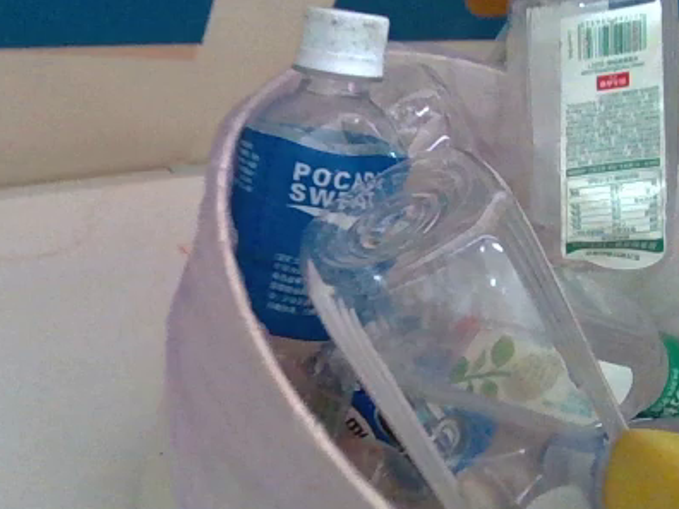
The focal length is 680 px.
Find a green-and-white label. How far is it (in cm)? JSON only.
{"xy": [612, 52], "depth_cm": 26.6}
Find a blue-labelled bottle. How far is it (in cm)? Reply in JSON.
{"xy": [323, 141], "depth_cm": 22.6}
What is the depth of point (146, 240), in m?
0.59
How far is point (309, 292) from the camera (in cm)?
20.8
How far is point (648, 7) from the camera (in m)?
0.26
